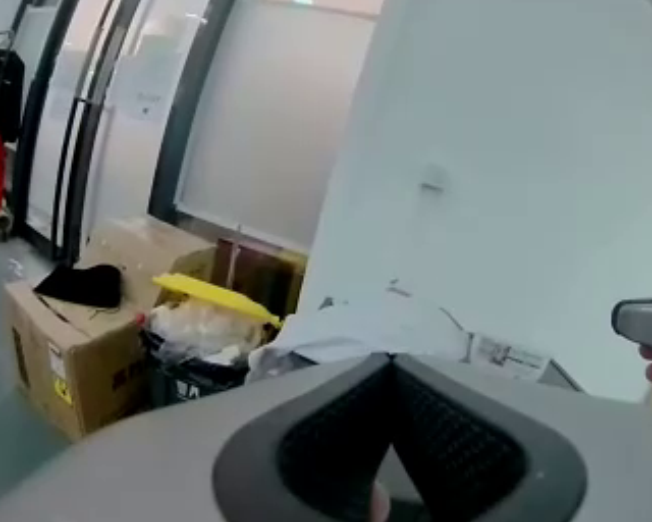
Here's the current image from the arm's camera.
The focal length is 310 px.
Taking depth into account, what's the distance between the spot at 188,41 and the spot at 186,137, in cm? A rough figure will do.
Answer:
Somewhere around 54 centimetres.
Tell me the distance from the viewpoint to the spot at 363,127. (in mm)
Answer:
About 989 millimetres.
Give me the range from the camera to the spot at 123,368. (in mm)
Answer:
1013 millimetres from the camera.
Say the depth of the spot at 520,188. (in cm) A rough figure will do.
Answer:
93 centimetres from the camera.
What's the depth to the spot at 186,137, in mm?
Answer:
About 1487 millimetres from the camera.
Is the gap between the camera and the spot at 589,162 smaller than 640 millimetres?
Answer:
No.
